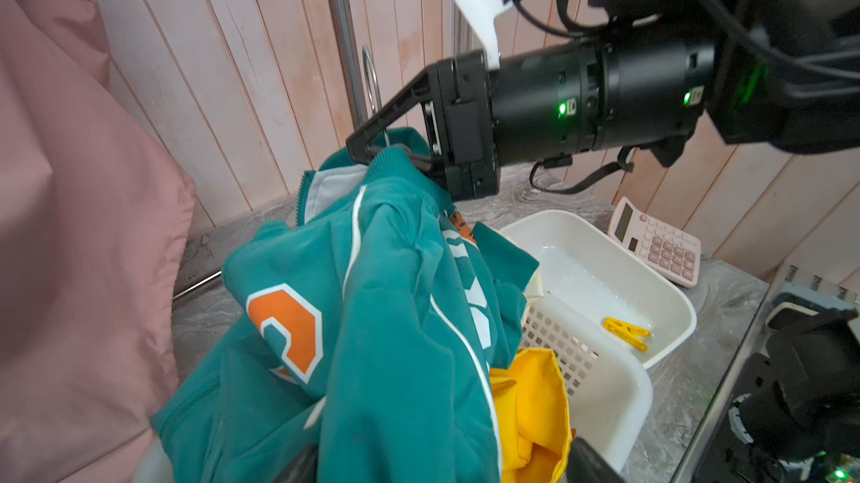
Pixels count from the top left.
is the gripper right of the yellow clothespin
a: Yes
b: No
-> b: No
Distance from the jaw tips to the yellow clothespin along the approach axis?
a: 70.6 centimetres
b: 28.2 centimetres
c: 44.6 centimetres
-> b: 28.2 centimetres
